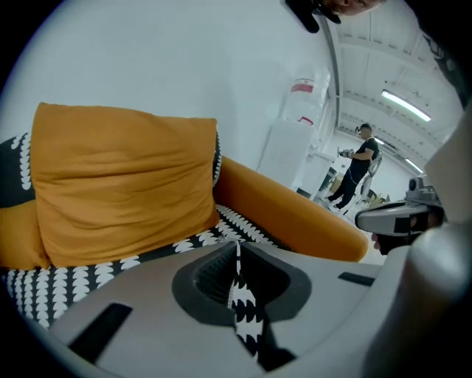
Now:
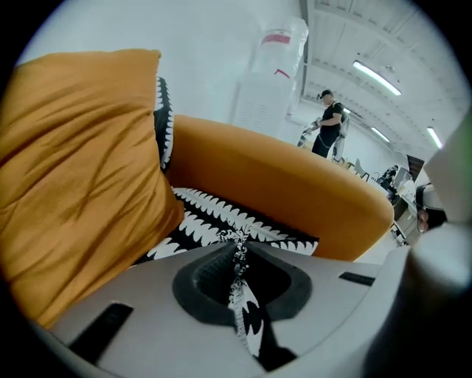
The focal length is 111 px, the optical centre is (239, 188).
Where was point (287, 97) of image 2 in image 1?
[306, 143]
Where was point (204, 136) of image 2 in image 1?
[239, 176]
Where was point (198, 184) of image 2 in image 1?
[232, 205]
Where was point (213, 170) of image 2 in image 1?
[241, 196]
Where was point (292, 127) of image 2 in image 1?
[319, 163]
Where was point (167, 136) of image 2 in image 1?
[216, 172]
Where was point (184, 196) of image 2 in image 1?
[220, 210]
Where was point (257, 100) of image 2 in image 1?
[282, 144]
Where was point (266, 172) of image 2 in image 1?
[269, 202]
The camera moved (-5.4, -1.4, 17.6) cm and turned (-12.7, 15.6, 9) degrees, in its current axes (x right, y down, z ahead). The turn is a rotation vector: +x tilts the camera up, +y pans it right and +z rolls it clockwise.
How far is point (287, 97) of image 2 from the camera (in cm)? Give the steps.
Same point in image 1: (306, 143)
Lens distortion: too large to triangulate
Depth by eye: about 44.5 cm
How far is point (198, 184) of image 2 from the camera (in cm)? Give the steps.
Same point in image 1: (232, 205)
Lens distortion: small
With the camera's turn undone = (232, 205) rotated by (12.7, -15.6, -9) degrees = (202, 184)
Disparity in x = 202 - 198 = 4 px, too small to triangulate
Depth by eye: about 28.8 cm
